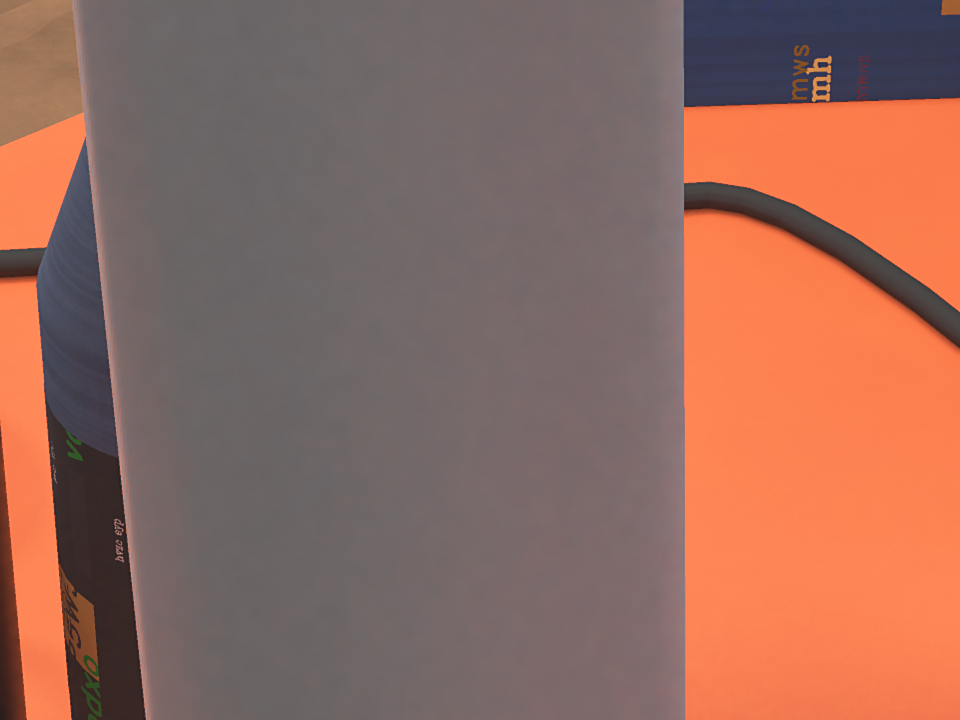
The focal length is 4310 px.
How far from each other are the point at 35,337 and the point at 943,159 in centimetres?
23.9

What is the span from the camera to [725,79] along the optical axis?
1.12 meters

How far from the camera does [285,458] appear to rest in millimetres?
465

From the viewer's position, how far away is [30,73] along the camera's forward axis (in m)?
2.67

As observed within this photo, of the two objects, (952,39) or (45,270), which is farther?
(952,39)

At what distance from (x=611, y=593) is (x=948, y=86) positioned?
2.142ft

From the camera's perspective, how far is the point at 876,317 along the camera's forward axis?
3.430 feet

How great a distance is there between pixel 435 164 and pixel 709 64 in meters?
0.68

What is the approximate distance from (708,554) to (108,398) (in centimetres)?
21.1

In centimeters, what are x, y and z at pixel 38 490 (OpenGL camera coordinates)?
(-10.2, -3.0, -99.1)

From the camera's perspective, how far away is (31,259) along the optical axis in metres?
1.06

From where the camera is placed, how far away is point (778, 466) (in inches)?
39.23

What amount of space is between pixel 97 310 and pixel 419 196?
35.8 centimetres

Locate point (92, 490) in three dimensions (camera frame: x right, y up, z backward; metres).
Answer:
(-0.073, -0.025, -0.817)

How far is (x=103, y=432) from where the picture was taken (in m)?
0.81

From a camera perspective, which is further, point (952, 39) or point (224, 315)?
point (952, 39)

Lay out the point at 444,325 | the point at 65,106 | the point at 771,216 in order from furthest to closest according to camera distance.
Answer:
the point at 65,106
the point at 771,216
the point at 444,325

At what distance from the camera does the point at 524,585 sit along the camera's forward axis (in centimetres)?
47.7

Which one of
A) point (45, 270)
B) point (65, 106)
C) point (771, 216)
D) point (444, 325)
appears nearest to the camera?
point (444, 325)

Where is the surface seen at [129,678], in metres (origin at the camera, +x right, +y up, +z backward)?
(-0.068, -0.062, -0.839)

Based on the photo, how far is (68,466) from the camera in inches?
32.29

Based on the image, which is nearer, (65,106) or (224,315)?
(224,315)

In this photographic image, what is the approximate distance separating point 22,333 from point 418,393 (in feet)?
1.95
